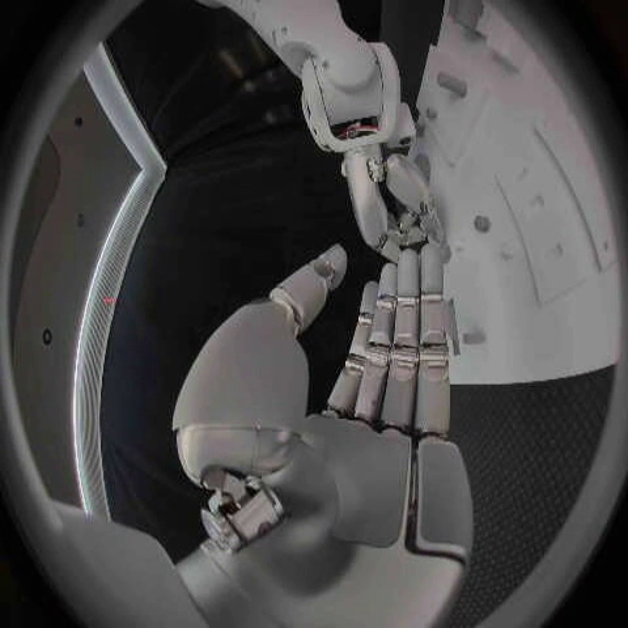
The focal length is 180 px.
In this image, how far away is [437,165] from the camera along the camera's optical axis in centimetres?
22.2

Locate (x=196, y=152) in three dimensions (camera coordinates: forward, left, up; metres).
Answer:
(1.127, 1.070, 1.150)

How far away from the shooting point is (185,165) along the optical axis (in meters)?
1.138

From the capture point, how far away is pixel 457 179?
18.0 cm

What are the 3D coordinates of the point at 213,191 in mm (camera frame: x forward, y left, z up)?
(950, 673, 638)

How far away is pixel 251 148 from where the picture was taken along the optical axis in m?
1.169

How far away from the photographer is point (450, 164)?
18.5 centimetres

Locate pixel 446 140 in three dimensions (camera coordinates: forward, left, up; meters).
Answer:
(0.175, -0.190, 0.205)

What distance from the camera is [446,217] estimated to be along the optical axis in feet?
0.739

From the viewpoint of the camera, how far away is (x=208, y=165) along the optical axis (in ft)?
3.617

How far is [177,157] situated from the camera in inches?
42.37

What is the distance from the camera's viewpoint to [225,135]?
1132mm
